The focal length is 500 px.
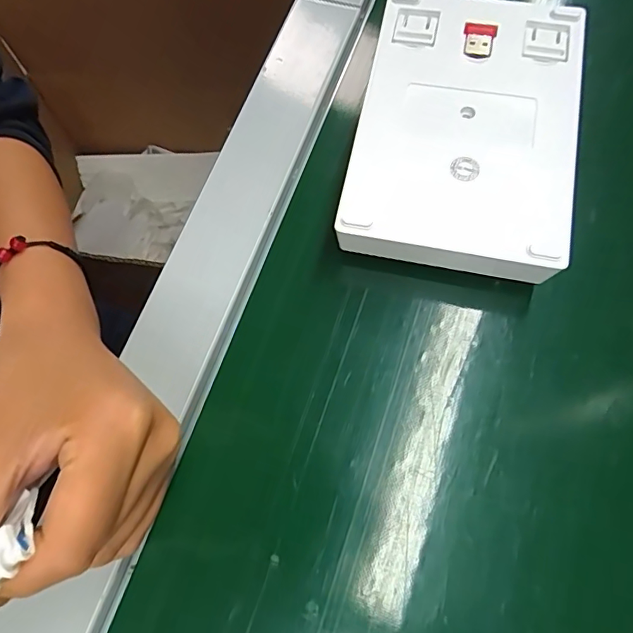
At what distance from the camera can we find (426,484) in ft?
0.69

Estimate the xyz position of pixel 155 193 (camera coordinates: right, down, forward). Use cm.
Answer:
(-33.1, -25.3, 102.1)

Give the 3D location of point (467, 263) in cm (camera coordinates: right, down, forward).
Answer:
(6.5, -2.3, 21.8)

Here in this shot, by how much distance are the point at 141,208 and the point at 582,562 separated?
996 mm

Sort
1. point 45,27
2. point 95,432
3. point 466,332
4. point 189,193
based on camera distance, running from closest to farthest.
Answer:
point 95,432
point 466,332
point 45,27
point 189,193

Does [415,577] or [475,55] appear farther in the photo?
[475,55]

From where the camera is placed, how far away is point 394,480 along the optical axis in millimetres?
211

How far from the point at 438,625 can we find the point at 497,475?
0.200 feet

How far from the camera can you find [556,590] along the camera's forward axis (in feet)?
2.44

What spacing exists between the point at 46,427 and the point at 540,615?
2.668 ft

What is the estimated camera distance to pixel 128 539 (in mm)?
176

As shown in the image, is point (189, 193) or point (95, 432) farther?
point (189, 193)

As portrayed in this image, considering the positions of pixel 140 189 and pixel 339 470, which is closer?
pixel 339 470

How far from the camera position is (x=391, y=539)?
0.20 metres

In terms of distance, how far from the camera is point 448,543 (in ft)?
0.66

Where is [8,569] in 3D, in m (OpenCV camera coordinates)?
(-0.080, 0.066, 0.128)

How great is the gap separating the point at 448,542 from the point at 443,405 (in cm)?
5.5

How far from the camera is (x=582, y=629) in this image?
0.71m

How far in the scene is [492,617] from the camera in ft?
0.63

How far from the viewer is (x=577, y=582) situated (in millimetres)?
741

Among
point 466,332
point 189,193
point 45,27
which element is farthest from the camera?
point 189,193

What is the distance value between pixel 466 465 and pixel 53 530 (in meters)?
0.15

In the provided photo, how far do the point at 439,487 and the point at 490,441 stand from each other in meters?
0.03
